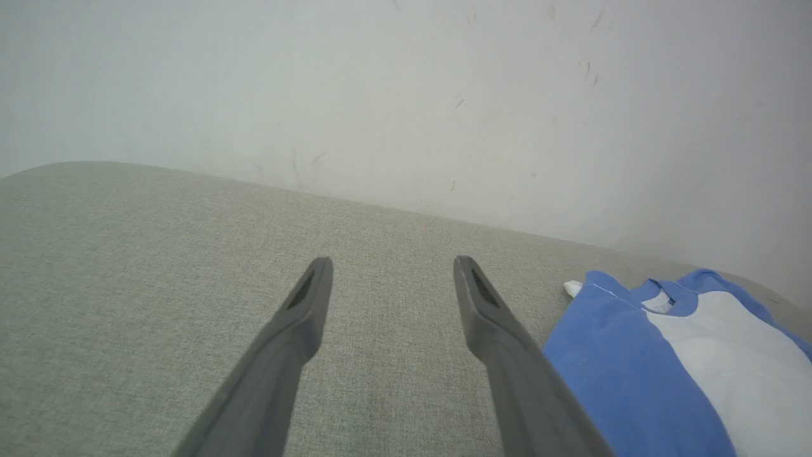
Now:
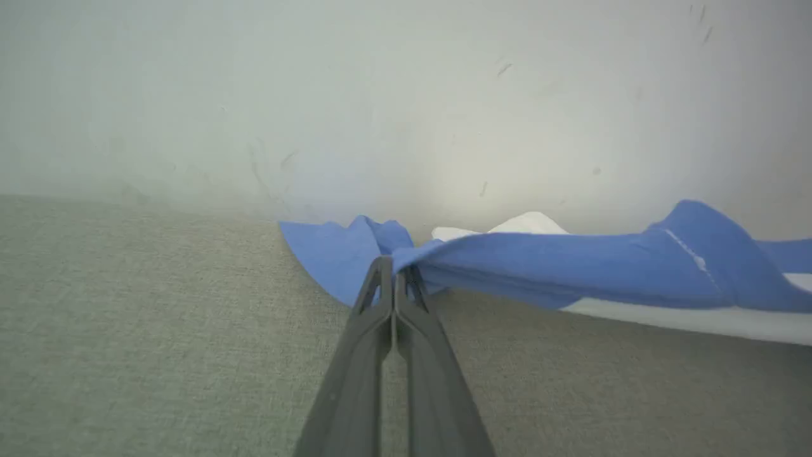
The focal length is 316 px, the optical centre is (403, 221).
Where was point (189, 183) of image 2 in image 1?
[245, 174]
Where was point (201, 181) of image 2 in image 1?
[254, 173]
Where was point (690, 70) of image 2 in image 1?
[581, 103]
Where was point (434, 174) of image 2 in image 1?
[417, 172]
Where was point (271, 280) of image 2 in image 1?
[313, 213]
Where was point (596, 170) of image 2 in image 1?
[529, 171]
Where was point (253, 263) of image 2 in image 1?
[300, 206]
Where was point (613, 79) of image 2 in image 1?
[531, 109]
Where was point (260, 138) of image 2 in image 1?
[300, 142]
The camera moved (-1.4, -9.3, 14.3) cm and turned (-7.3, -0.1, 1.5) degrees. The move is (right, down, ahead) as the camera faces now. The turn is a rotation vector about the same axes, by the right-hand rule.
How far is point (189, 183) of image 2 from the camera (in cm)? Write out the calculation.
In image 1: (245, 174)
Lens distortion: small
Corrected for the turn = (245, 174) rotated by (7.3, 0.1, -1.5) degrees = (240, 136)
Parallax in x = 240 - 189 = 51 px
Pixels from centre = 240 - 403 = -163 px
Depth = (focal length · move right - pixels from centre · move ahead) / parallax = (316 · (-1.4) - (-163) · 14.3) / 51 = (-442.4 - (-2330.9)) / 51 = 1888.5 / 51 = 37.0 cm
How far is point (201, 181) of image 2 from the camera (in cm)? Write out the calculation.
In image 1: (254, 173)
Lens distortion: small
Corrected for the turn = (254, 173) rotated by (7.3, 0.1, -1.5) degrees = (249, 135)
Parallax in x = 249 - 201 = 48 px
Pixels from centre = 249 - 403 = -154 px
Depth = (focal length · move right - pixels from centre · move ahead) / parallax = (316 · (-1.4) - (-154) · 14.3) / 48 = (-442.4 - (-2202.2)) / 48 = 1759.8 / 48 = 36.7 cm
